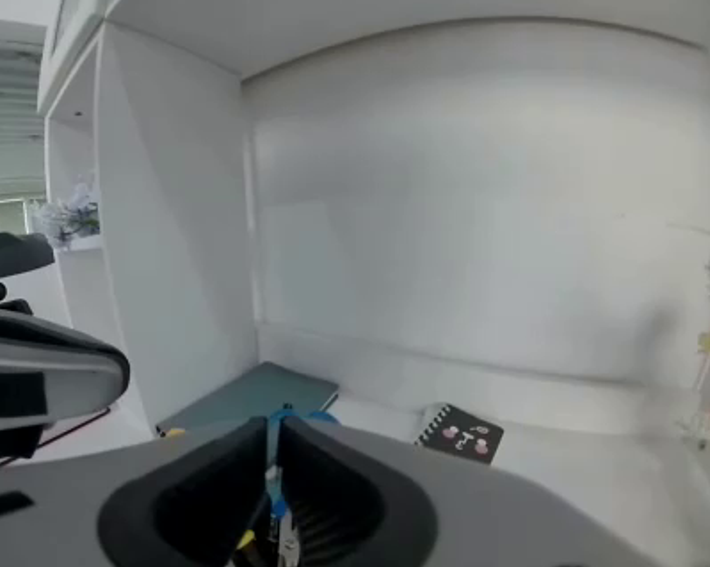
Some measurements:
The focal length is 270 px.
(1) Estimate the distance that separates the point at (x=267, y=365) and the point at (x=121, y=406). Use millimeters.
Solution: A straight line from the point at (x=267, y=365) to the point at (x=121, y=406) would be 247 mm long.
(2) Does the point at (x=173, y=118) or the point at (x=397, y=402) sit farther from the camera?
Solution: In this photo, of the point at (x=173, y=118) and the point at (x=397, y=402), the more distant one is the point at (x=397, y=402).
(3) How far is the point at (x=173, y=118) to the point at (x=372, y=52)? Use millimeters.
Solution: The vector from the point at (x=173, y=118) to the point at (x=372, y=52) has a length of 274 mm.
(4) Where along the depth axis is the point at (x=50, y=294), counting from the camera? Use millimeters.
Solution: Along the camera's viewing axis, the point at (x=50, y=294) is 470 mm out.
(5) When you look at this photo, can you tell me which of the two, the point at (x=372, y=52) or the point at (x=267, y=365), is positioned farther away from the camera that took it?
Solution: Of the two, the point at (x=372, y=52) and the point at (x=267, y=365), the farther is the point at (x=267, y=365).
